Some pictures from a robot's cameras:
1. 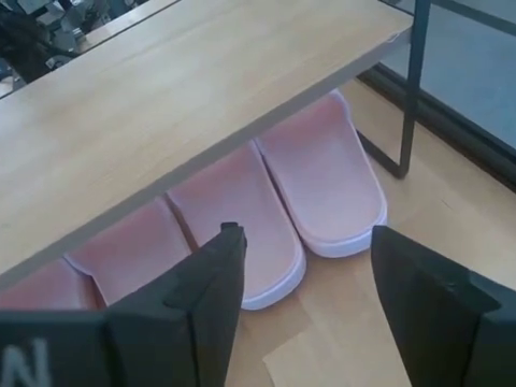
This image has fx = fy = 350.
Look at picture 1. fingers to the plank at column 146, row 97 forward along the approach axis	16 cm.
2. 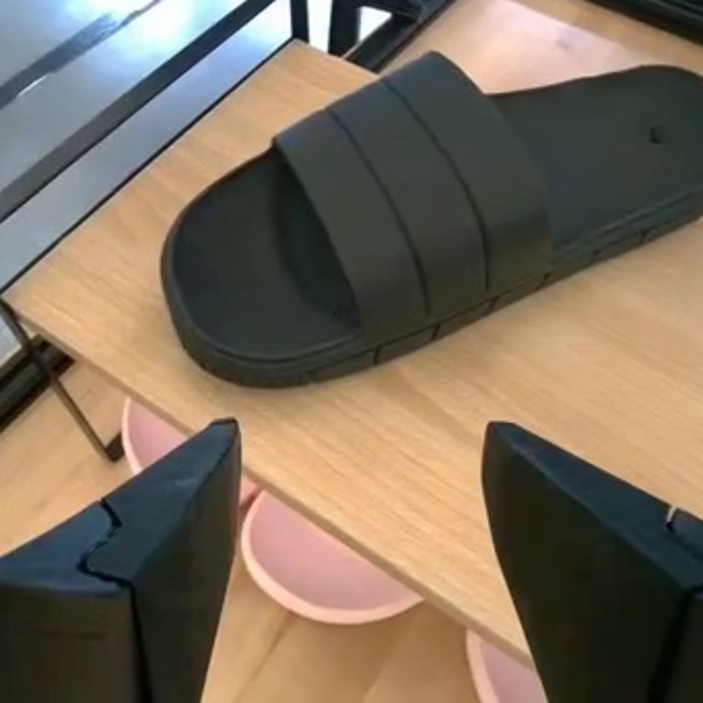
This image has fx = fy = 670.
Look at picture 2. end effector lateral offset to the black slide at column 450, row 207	Right 4 cm.
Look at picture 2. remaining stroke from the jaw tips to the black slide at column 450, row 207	12 cm.
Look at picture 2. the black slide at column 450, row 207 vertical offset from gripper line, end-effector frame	Up 2 cm.
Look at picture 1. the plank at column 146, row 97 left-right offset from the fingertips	Left 10 cm.
